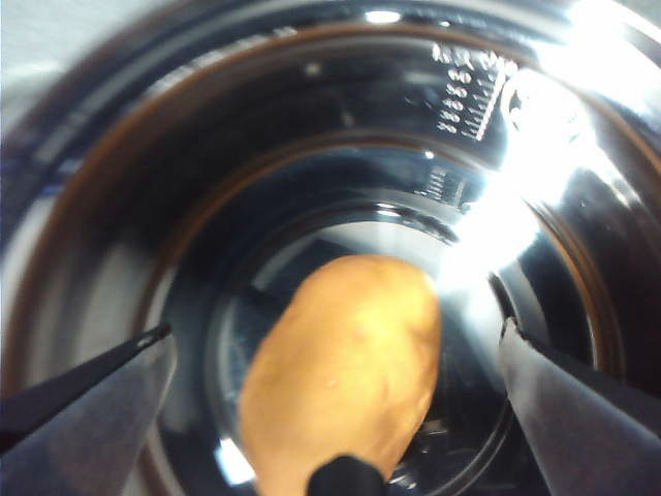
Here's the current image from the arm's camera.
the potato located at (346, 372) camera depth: 0.14 m
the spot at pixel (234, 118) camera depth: 0.17 m
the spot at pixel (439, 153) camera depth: 0.19 m
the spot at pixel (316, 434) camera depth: 0.13 m
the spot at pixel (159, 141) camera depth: 0.17 m
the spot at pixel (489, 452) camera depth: 0.18 m
